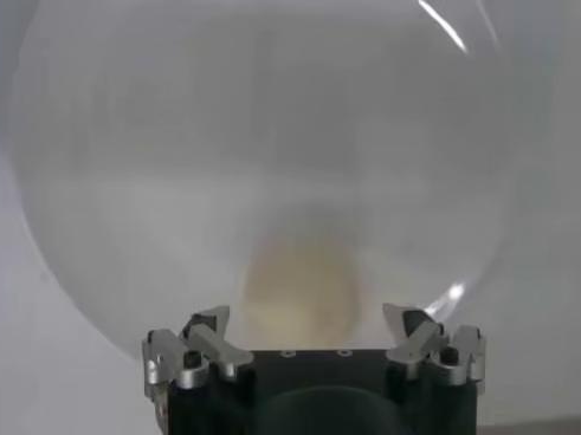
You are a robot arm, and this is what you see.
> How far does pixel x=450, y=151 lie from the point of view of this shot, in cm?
27.0 cm
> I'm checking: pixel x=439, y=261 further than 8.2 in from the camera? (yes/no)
yes
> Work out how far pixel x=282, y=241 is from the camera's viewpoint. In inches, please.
10.5 in
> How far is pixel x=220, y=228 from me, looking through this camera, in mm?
259 mm
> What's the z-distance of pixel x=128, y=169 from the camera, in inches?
9.6 in
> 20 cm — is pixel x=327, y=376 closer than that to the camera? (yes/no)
yes
